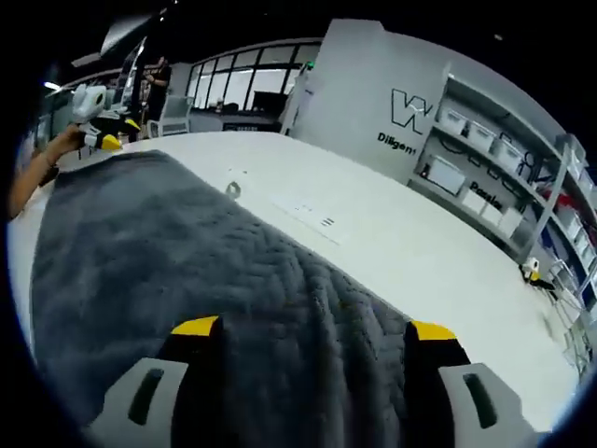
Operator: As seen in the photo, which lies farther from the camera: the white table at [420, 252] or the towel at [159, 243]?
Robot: Looks like the white table.
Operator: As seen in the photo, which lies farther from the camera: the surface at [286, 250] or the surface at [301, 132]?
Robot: Looks like the surface at [301, 132].
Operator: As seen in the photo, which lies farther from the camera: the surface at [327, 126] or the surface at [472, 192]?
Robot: Looks like the surface at [327, 126].
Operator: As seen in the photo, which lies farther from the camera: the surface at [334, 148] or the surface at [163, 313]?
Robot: Looks like the surface at [334, 148].
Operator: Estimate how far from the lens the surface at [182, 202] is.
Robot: Its depth is about 222 millimeters.
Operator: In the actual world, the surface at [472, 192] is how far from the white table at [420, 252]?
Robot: approx 1726 millimeters
